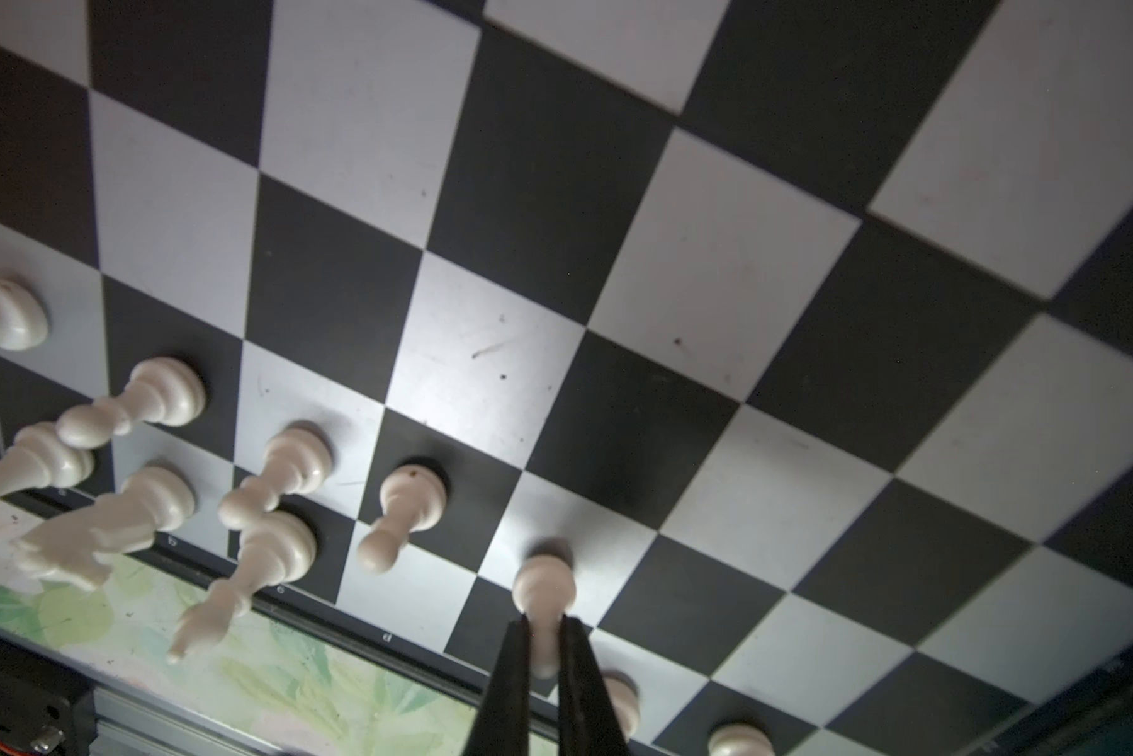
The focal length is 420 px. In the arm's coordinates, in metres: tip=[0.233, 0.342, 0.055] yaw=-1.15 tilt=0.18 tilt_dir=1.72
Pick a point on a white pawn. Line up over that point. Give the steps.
White pawn: at (544, 584)
Where the gripper would land: (539, 638)
Offset right in the picture: about -0.001 m
Offset up in the picture: about 0.004 m
Picture right, in the arm's axes = (cos(yaw), sin(yaw)) = (cos(-1.15), sin(-1.15)) = (0.408, -0.913)
Picture up, in the arm's axes = (-sin(yaw), cos(yaw)) = (0.913, 0.408)
Move = offset right * picture right + offset up * picture up = -0.001 * (0.408, -0.913) + 0.004 * (0.913, 0.408) = (0.003, 0.003) m
Target = tip + move = (0.233, 0.342) + (0.003, 0.003) = (0.236, 0.345) m
Length of the move = sqrt(0.003^2 + 0.003^2) = 0.004 m
Lined up before the move (within 0.02 m)? 0.004 < 0.02, so yes
